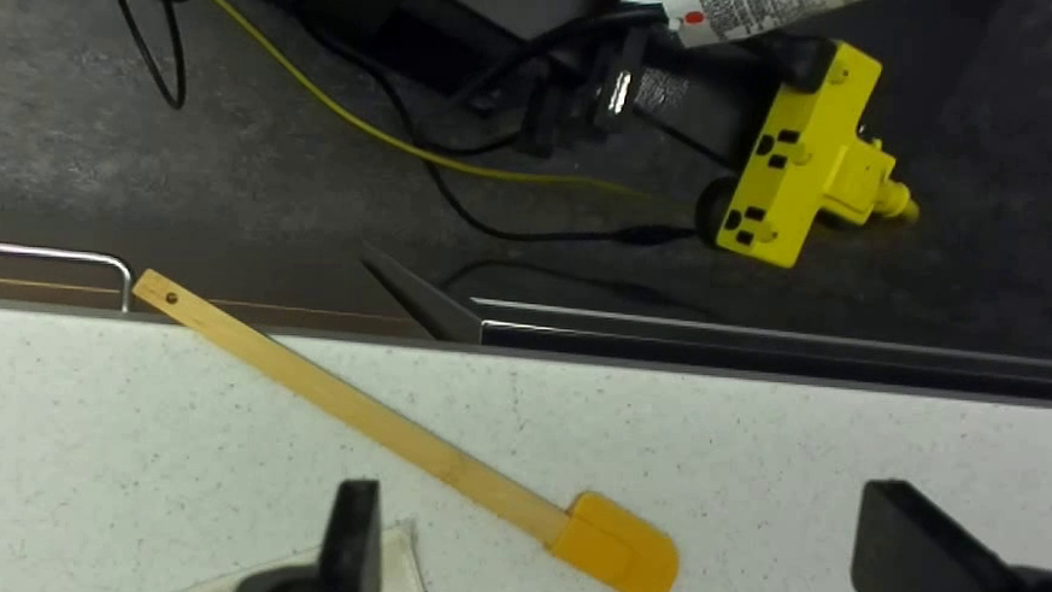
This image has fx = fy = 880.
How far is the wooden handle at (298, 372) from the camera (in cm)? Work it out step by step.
Physical size ~ 22.1 cm
Edge pixels: (141, 277), (562, 532)
Apparent size = sqrt((562 - 141)**2 + (532 - 277)**2) = 492 px
Depth = focal length * physical size / apparent size = 880 * 22.1 / 492 = 39.5 cm
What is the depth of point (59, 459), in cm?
38.0
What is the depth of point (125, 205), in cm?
114.7
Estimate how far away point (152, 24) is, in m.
1.085
